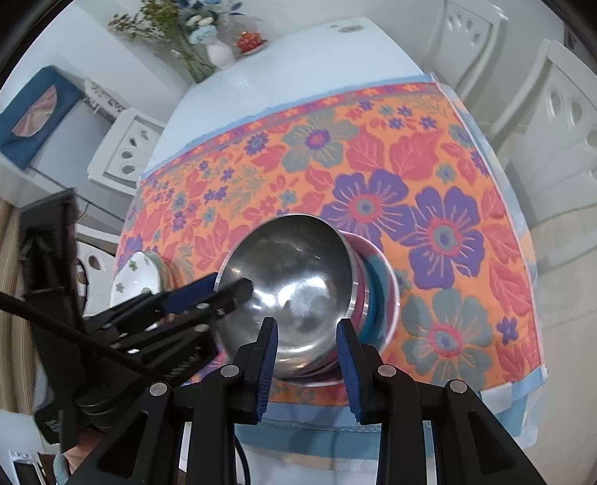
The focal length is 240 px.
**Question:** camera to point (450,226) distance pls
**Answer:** 0.218 m

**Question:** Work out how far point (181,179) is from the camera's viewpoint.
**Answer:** 0.453 m

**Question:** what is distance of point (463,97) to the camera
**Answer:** 0.445 m

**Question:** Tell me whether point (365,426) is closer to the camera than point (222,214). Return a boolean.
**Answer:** True

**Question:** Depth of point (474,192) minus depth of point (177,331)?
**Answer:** 0.106 m

